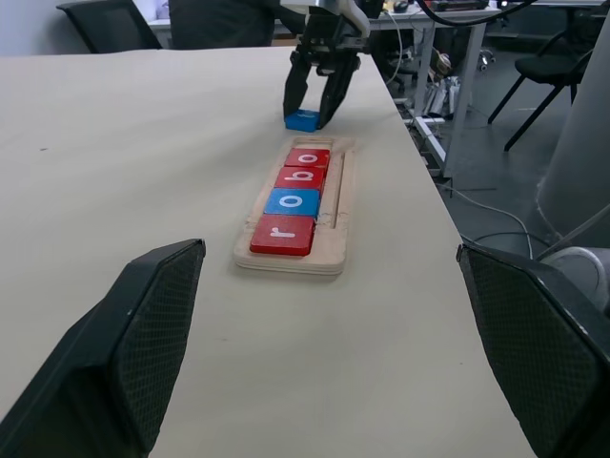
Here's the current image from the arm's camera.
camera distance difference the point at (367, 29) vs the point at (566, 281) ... 25cm.
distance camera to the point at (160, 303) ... 7cm.
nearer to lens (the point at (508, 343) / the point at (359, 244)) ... The point at (508, 343).
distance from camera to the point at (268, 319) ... 17cm.
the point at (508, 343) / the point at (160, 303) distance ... 7cm.
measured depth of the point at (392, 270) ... 19cm.
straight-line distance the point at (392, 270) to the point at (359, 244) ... 3cm.
